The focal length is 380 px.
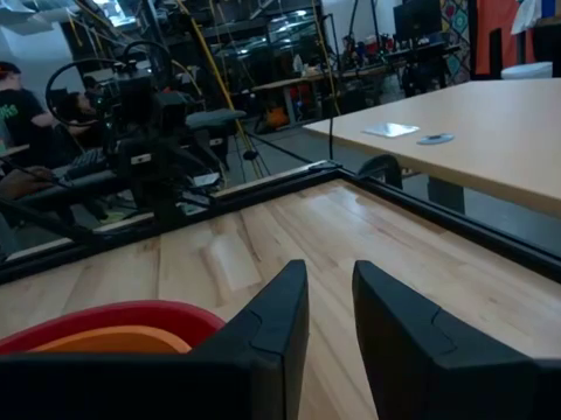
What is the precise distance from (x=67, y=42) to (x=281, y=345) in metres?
5.299

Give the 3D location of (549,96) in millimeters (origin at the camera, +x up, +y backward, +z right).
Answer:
(286, -924, 677)

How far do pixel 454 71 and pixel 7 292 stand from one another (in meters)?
4.246

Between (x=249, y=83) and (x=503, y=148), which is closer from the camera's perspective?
(x=503, y=148)

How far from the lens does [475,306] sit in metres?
0.354

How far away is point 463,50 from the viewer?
146.87 inches

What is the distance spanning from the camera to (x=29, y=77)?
421.0 cm

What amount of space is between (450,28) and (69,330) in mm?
4497

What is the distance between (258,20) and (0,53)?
9.220ft

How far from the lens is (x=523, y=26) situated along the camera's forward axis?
307.1 centimetres

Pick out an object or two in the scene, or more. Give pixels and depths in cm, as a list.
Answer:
- person [15, 111]: 316.5 cm
- tan desk [523, 128]: 72.7 cm

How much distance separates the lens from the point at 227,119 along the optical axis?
49.25 inches

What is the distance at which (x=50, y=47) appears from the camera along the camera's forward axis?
428.2 cm

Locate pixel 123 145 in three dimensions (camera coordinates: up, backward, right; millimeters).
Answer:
(93, -546, -224)

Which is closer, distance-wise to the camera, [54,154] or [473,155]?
[473,155]

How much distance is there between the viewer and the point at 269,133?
4919mm

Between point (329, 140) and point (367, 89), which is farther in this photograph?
point (367, 89)

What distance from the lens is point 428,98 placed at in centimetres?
132.1
